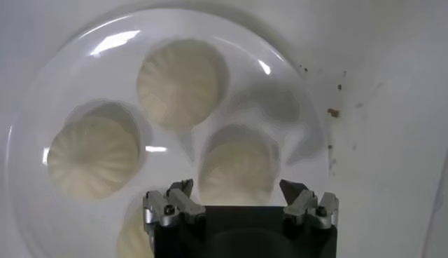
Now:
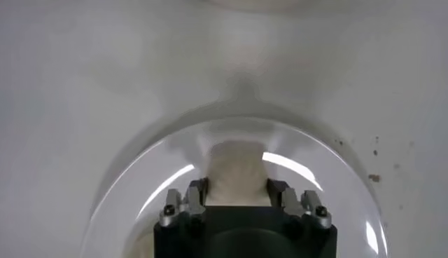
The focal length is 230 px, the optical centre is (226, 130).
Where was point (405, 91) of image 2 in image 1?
[386, 27]
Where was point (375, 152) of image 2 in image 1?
[340, 87]
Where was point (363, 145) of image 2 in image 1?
[328, 77]
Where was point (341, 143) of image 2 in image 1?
[306, 70]
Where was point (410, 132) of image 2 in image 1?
[381, 72]
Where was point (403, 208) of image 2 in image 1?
[357, 149]
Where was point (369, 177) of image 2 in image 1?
[328, 111]
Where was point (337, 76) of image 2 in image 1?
out of view
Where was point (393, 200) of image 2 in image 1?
[349, 139]
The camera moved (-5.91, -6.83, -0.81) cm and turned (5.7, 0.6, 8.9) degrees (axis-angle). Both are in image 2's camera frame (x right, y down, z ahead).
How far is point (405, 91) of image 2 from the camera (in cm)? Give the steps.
In image 1: (386, 27)
Lens distortion: small
With the camera's turn undone = (386, 27) rotated by (-5.7, -0.6, -8.9) degrees = (361, 32)
Shift in y = 32 - 91 = -59 px
Pixels from centre = 32 - 130 = -98 px
Depth = (focal length × move down - pixels from centre × move ahead) / shift = (230 × (-6.83) - (-98) × (-0.81)) / (-59) = (-1570.9 - 79.38) / (-59) = -1650.28 / (-59) = 28.0 cm
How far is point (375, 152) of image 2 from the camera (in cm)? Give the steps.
In image 1: (340, 87)
Lens distortion: small
With the camera's turn undone = (340, 87) rotated by (-5.7, -0.6, -8.9) degrees = (329, 94)
Shift in y = 94 - 152 = -58 px
Pixels from centre = 94 - 130 = -36 px
Depth = (focal length × move down - pixels from centre × move ahead) / shift = (230 × (-6.83) - (-36) × (-0.81)) / (-58) = (-1570.9 - 29.16) / (-58) = -1600.06 / (-58) = 27.6 cm
